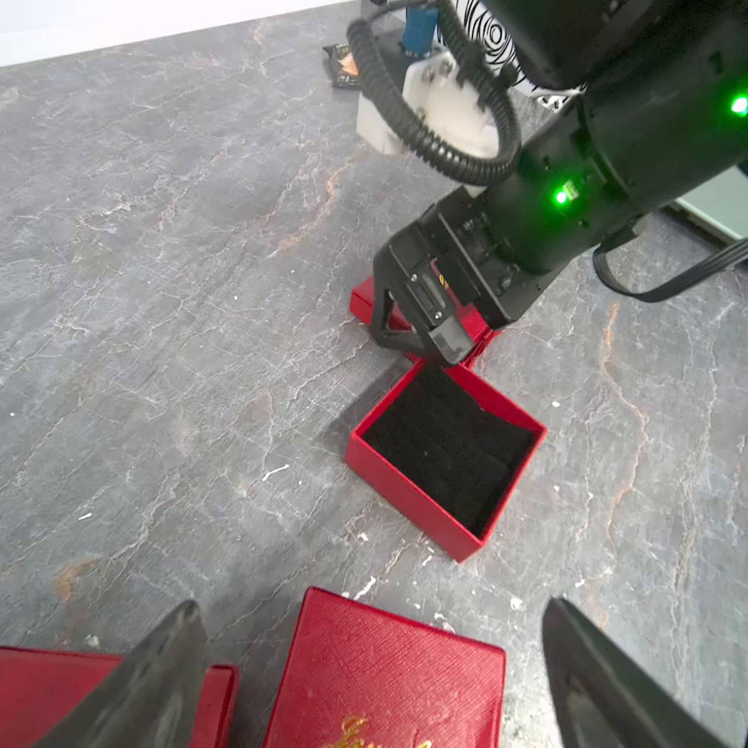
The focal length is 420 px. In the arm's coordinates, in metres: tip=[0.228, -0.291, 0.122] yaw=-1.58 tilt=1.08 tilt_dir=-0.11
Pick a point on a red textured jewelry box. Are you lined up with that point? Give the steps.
Red textured jewelry box: pixel (28, 687)
Going straight down, the gripper lands at: (332, 644)
Offset right in the image ≈ -0.103 m
Offset up in the image ≈ -0.013 m
Image right, in the arm's axes = (cos(yaw), sin(yaw)) = (cos(-1.58), sin(-1.58)) = (-0.009, -1.000)
Image up, in the arm's axes = (-sin(yaw), cos(yaw)) = (1.000, -0.009)
Move = offset right * image right + offset up * image up = -0.103 * (-0.009, -1.000) + (-0.013) * (1.000, -0.009) = (-0.012, 0.103) m
Goal = tip + move = (0.228, -0.291) + (-0.012, 0.103) = (0.216, -0.188) m
Length of the move = sqrt((-0.012)^2 + 0.103^2) = 0.104 m
Lined up (within 0.02 m)? 0.104 >= 0.02, so no
